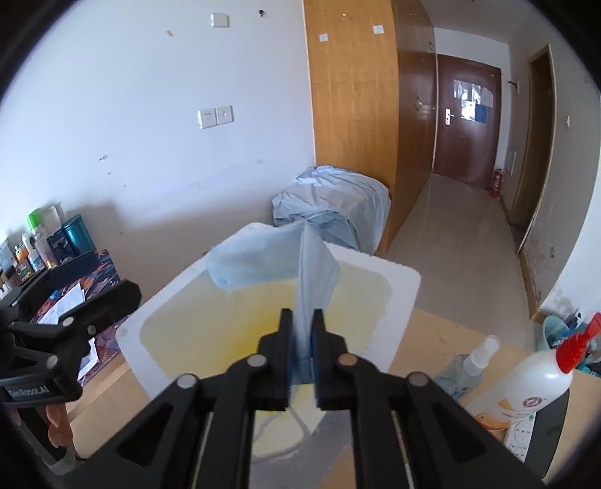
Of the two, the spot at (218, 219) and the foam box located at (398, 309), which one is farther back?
the spot at (218, 219)
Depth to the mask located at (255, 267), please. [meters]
0.156 m
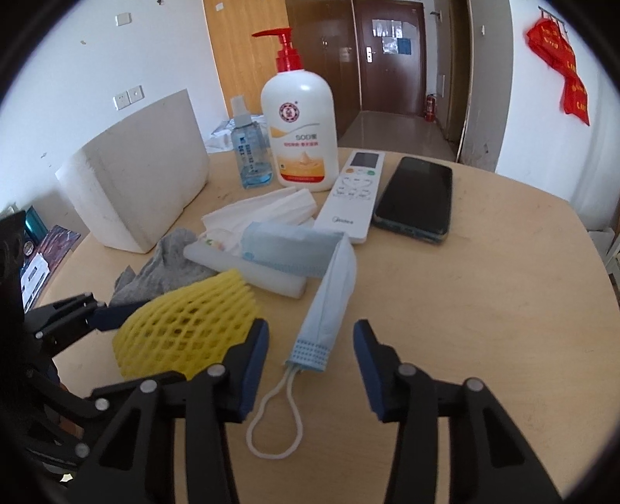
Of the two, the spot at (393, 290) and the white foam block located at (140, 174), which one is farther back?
the white foam block located at (140, 174)
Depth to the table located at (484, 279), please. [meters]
0.171 m
